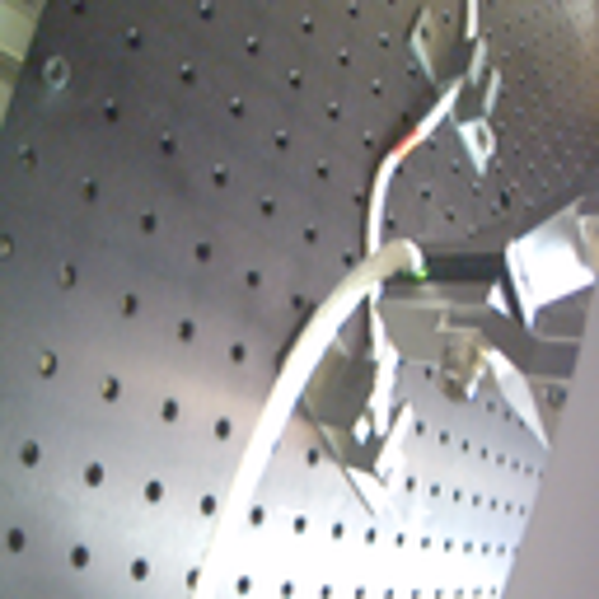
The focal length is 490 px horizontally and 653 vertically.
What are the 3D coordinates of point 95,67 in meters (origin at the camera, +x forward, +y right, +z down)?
(0.169, -0.076, -0.066)

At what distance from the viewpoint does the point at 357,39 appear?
0.25 meters

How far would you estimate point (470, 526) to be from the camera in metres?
0.30

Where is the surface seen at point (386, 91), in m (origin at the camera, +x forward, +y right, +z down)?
(0.261, 0.051, -0.087)

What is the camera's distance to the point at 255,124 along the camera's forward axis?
21.1 cm

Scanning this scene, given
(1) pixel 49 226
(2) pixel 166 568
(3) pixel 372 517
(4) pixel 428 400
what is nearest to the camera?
(1) pixel 49 226

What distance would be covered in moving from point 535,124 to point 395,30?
0.582ft

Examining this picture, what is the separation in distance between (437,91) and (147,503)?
0.24 m

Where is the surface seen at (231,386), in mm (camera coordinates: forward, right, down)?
(202, -26, 27)

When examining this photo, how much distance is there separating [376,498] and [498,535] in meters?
0.14

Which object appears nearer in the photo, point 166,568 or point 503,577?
point 166,568

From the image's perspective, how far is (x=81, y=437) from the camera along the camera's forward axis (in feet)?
0.54

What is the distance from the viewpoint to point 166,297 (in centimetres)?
18.6

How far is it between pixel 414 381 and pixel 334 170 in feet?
0.33

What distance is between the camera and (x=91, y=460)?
0.17 metres

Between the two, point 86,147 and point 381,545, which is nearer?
point 86,147

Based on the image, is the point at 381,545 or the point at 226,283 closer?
the point at 226,283

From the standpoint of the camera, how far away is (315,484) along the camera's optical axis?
227 mm

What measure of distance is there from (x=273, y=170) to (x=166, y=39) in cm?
6.4

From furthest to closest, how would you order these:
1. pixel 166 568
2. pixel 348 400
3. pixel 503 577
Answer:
pixel 503 577 → pixel 348 400 → pixel 166 568

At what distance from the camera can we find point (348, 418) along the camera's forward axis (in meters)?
0.21

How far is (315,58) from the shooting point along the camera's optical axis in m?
0.23
